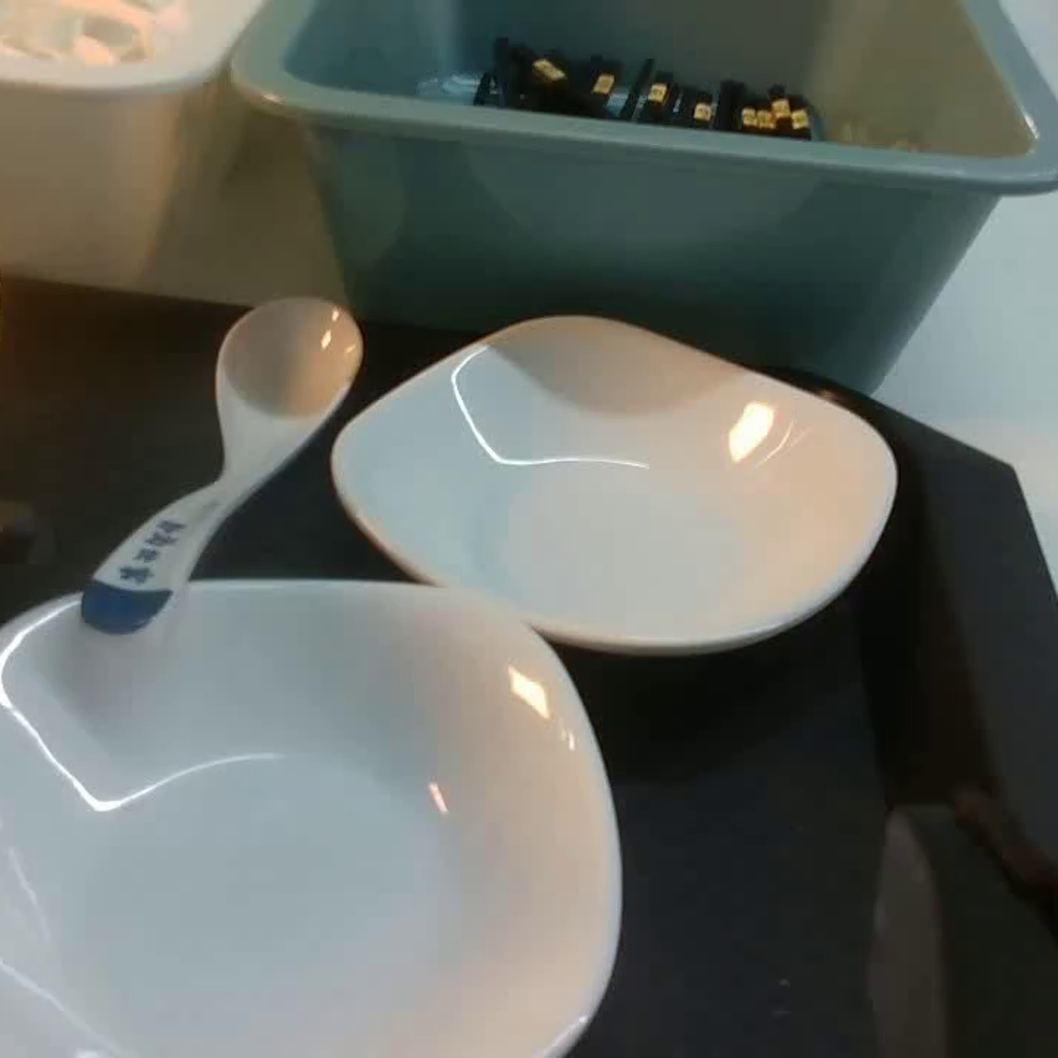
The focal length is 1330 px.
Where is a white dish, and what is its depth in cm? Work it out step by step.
Location: (589, 475)
Endpoints: (380, 399), (850, 581)
Apparent size = √((850 − 380)² + (581 − 399)²) = 504 px
True size ≈ 13.0 cm
Distance from the camera = focal length × true size ÷ apparent size = 1330 × 13.0 ÷ 504 = 34.3 cm
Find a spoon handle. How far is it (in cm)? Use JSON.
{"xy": [146, 570], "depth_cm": 27.8}
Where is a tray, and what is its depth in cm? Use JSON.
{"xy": [916, 700], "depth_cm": 30.0}
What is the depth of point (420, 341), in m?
0.41
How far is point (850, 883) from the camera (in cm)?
27.4
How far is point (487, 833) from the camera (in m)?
0.26
